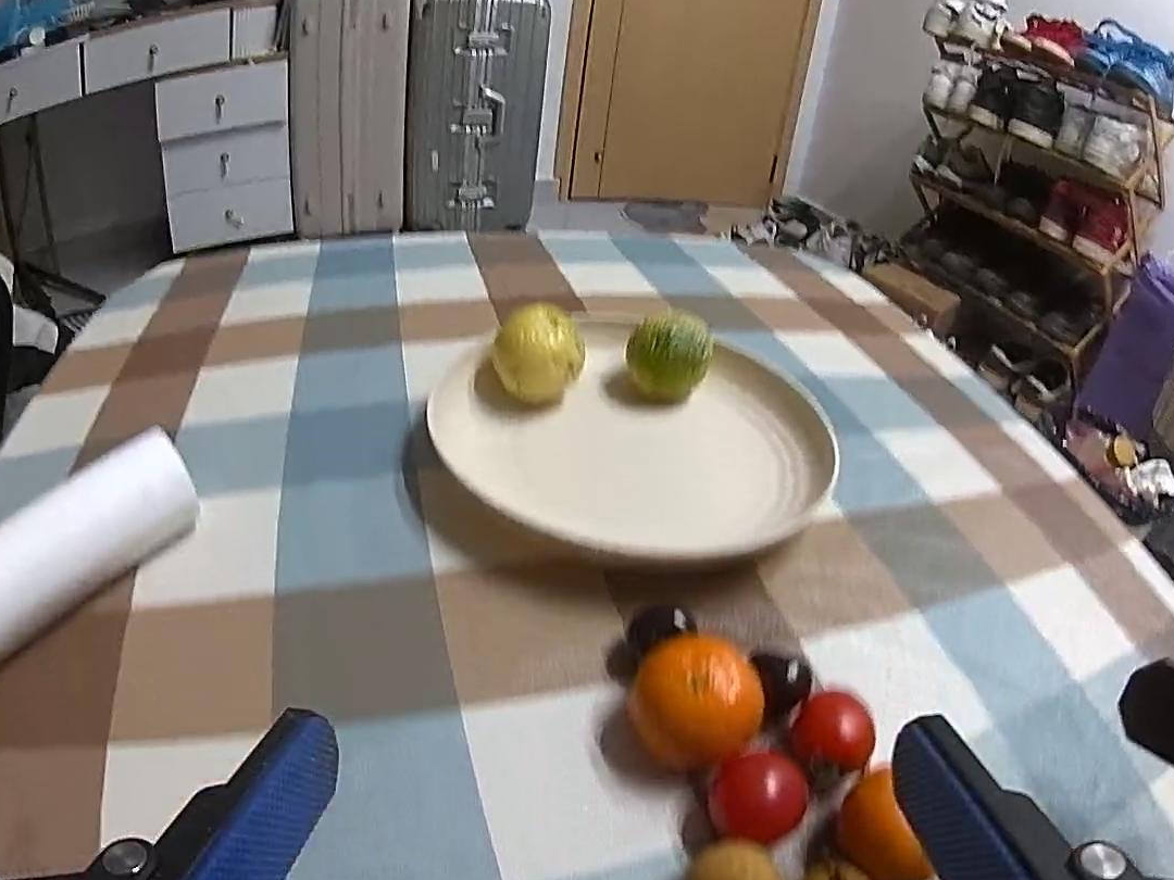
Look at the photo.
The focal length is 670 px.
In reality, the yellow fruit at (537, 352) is 4.8 cm wide.
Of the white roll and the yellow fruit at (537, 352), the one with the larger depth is the yellow fruit.
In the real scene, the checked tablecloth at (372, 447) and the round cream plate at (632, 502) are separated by 13.1 cm, point to point.
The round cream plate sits 30.4 cm from the camera.
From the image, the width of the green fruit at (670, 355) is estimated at 4.8 cm.
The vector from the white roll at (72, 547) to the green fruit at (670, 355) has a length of 29.9 cm.
